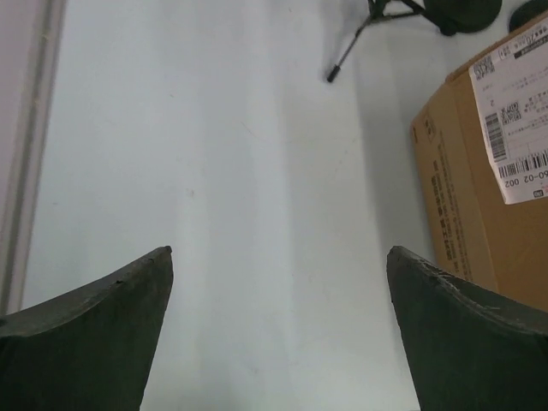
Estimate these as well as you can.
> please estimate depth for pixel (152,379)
From where the picture was taken, pixel (152,379) is about 375 millimeters away.
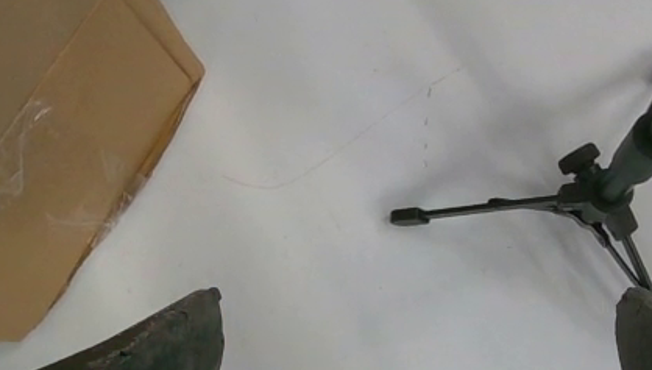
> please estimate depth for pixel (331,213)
From where the picture was taken, pixel (331,213) is about 412 millimeters away.
